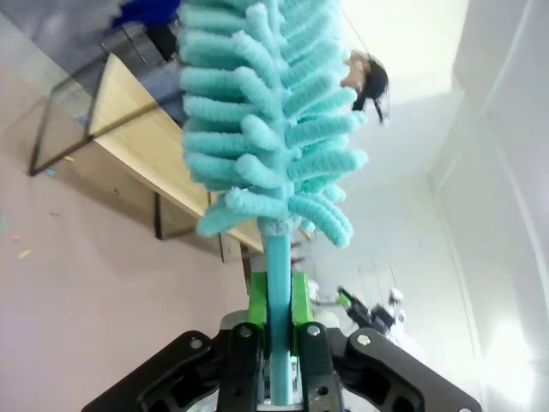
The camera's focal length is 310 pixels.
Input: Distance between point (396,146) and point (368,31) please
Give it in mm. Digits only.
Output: 1239
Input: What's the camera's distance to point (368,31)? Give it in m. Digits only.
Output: 1.898
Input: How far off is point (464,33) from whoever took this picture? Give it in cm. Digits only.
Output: 174.2
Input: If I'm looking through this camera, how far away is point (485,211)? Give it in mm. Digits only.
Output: 2275
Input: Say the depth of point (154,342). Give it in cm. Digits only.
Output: 62.3
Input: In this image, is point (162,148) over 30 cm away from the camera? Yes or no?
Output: yes
